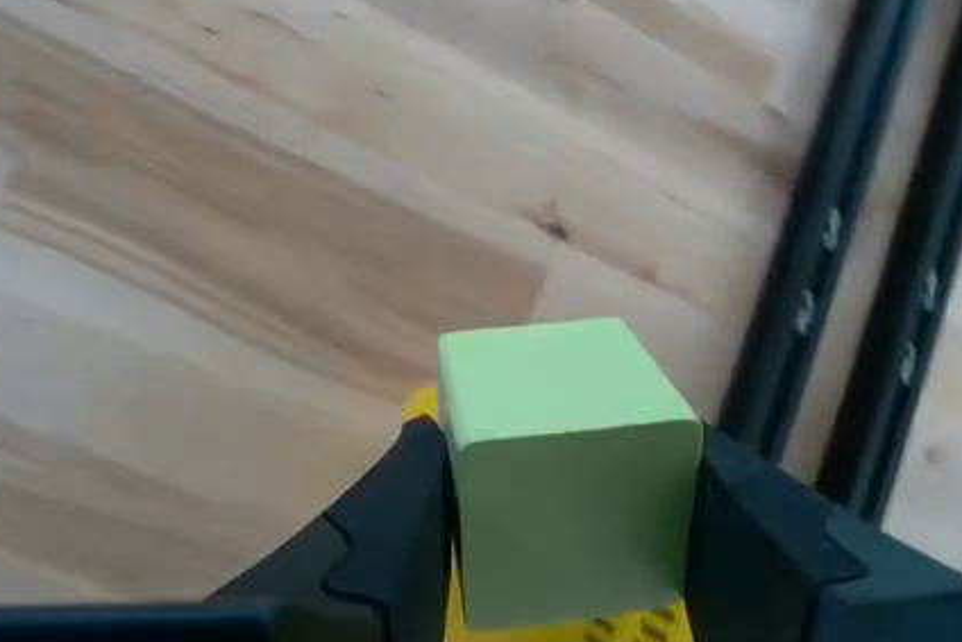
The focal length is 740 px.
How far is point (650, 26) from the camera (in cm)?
28.9
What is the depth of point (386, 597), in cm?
6.5
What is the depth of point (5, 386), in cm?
21.8
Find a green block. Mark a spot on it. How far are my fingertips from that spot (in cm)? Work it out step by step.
Where the fingertips would meet: pixel (561, 453), depth ≈ 10.9 cm
Green block: pixel (572, 425), depth ≈ 8.5 cm
Forward = object depth - fingertip depth = 8.5 - 10.9 = -2.4 cm
Right of the fingertips ≈ -0.1 cm
Down from the fingertips ≈ -0.7 cm
Straight-line distance = √(forward² + right² + down²) = √((-2.4)² + (-0.1)² + (-0.7)²) = 2.5 cm
